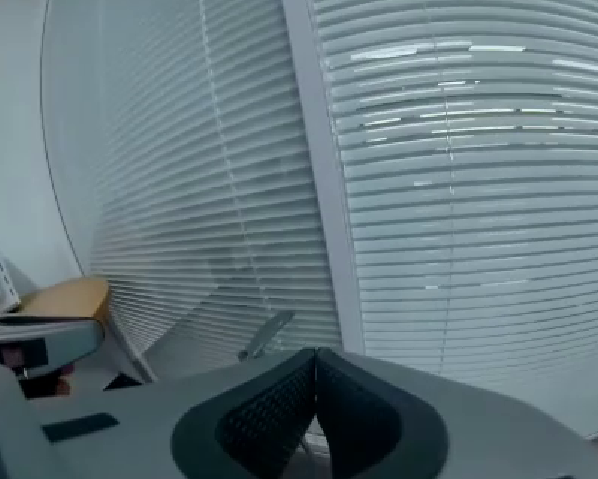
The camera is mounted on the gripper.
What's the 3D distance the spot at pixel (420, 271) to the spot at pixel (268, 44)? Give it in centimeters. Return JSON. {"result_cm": 37.7}
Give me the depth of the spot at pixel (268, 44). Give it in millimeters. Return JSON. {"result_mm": 249}
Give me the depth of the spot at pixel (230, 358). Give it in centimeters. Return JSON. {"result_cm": 51.8}
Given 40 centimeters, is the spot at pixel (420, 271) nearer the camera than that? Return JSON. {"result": true}
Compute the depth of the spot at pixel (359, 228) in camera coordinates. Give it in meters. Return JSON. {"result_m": 0.299}
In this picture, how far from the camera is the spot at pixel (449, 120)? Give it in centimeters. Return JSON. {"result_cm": 21.3}
